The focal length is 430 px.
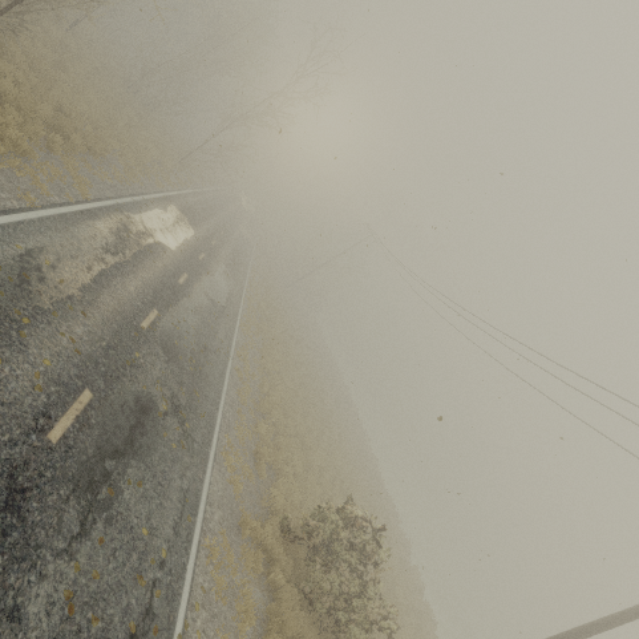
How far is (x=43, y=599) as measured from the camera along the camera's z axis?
505 cm

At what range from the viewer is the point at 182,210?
75.2 feet

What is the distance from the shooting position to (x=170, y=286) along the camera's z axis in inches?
574

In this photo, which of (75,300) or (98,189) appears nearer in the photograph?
(75,300)

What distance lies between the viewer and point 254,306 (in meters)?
28.0

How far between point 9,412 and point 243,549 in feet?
22.0

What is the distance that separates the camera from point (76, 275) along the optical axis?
9.39 meters

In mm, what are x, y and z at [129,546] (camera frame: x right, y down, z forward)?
(-3048, 3585, 6786)

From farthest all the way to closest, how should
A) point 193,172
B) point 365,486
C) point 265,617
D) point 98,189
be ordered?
point 193,172 → point 365,486 → point 98,189 → point 265,617

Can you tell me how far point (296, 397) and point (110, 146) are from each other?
15021 mm

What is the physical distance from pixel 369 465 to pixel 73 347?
3005 cm

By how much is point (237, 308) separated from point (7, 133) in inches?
534

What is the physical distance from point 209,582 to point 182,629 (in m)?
1.48

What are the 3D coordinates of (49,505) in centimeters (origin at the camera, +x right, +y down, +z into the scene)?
(-372, 253, 574)

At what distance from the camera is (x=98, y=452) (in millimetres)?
7146

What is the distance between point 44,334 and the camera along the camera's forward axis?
737 centimetres

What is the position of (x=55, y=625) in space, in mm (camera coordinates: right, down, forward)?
(-3143, 3591, 5041)

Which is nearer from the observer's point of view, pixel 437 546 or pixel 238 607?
pixel 238 607

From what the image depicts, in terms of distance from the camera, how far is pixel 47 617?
5.00m

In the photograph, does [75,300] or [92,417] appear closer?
[92,417]

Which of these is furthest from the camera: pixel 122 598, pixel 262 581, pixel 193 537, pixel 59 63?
pixel 59 63
